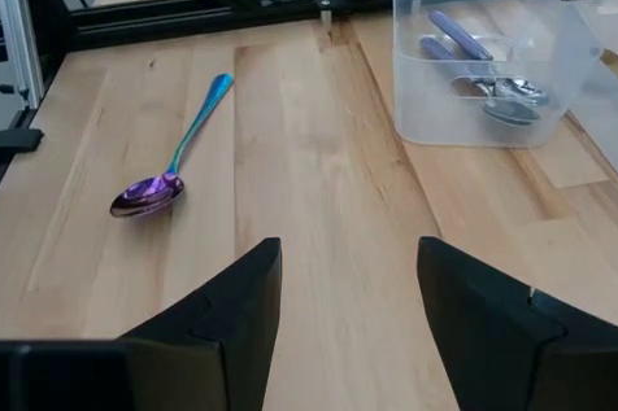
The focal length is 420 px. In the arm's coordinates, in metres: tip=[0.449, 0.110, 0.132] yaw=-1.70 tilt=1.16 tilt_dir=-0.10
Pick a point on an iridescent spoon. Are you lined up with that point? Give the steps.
Iridescent spoon: pixel (151, 195)
Spot straight below the gripper: below the picture
Error right in the picture ≈ -0.138 m
Error up in the picture ≈ 0.141 m
Picture right, in the arm's axes = (cos(yaw), sin(yaw)) = (cos(-1.70), sin(-1.70)) = (-0.129, -0.992)
Picture up, in the arm's axes = (-sin(yaw), cos(yaw)) = (0.992, -0.129)
Move = error right × picture right + error up × picture up = -0.138 × (-0.129, -0.992) + 0.141 × (0.992, -0.129) = (0.158, 0.119) m
Target = tip + move = (0.449, 0.110) + (0.158, 0.119) = (0.607, 0.229) m
Length of the move = √(0.158² + 0.119²) = 0.198 m
Lined up (within 0.02 m)? 0.198 ≥ 0.02, so no
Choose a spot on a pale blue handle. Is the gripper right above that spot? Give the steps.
Pale blue handle: pixel (222, 82)
Spot straight below the gripper: below the picture
Error right in the picture ≈ -0.114 m
Error up in the picture ≈ 0.307 m
Picture right, in the arm's axes = (cos(yaw), sin(yaw)) = (cos(-1.70), sin(-1.70)) = (-0.129, -0.992)
Picture up, in the arm's axes = (-sin(yaw), cos(yaw)) = (0.992, -0.129)
Move = error right × picture right + error up × picture up = -0.114 × (-0.129, -0.992) + 0.307 × (0.992, -0.129) = (0.319, 0.073) m
Target = tip + move = (0.449, 0.110) + (0.319, 0.073) = (0.768, 0.183) m
Length of the move = √(0.319² + 0.073²) = 0.327 m
Lined up (within 0.02 m)? 0.327 ≥ 0.02, so no
